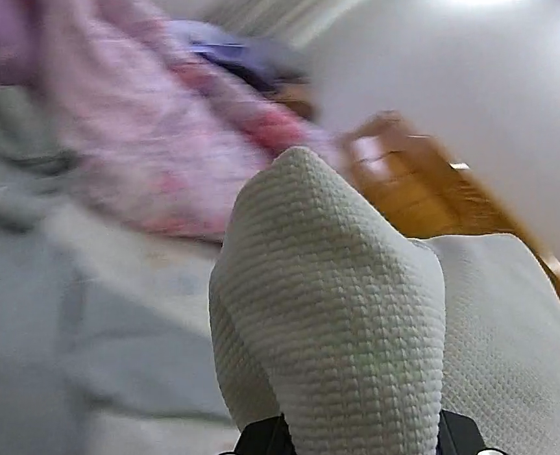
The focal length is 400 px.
> How far away from the viewer does the surface at 219,15 sit?
[a] 2.68 metres
[b] 1.55 metres
a
> between the surface at 557,60 and the surface at 82,257 which is further from camera
[a] the surface at 82,257
[b] the surface at 557,60
b
> Distance between the surface at 82,257 and the surface at 85,161 please
[a] 0.15 metres
[b] 0.07 metres
a
